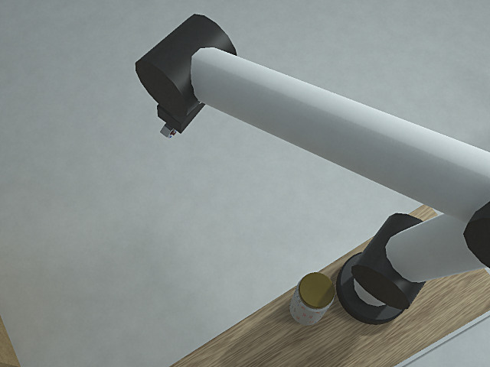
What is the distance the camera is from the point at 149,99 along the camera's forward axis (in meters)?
2.128

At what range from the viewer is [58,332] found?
1687 millimetres

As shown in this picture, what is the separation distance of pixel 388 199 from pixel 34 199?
139.5 centimetres

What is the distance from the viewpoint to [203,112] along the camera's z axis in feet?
6.888

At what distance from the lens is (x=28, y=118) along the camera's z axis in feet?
6.818

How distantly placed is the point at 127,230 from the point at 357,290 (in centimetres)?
113.8

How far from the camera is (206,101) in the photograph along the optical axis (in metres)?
0.710

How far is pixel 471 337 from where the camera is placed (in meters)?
0.937

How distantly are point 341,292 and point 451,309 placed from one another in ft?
0.743

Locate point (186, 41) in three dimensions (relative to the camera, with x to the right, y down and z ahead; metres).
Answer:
(-0.085, -0.207, 0.708)

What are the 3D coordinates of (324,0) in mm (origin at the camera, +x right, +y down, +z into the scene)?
(391, -905, 2399)

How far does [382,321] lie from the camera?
3.024ft

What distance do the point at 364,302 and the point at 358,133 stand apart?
0.471 m

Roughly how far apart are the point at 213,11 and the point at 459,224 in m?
2.026

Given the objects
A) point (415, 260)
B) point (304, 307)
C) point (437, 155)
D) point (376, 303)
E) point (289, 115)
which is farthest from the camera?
point (376, 303)

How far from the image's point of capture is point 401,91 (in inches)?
84.86

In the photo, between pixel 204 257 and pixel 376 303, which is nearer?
pixel 376 303

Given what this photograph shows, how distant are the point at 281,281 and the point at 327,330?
0.830 meters

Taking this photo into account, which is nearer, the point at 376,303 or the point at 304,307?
the point at 304,307

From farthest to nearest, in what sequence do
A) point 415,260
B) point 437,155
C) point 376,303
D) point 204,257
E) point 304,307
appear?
1. point 204,257
2. point 376,303
3. point 304,307
4. point 415,260
5. point 437,155

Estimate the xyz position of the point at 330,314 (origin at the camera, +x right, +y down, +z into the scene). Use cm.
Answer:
(16.8, 25.9, 95.8)

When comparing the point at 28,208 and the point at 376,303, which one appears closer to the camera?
the point at 376,303

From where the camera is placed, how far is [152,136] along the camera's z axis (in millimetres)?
2043
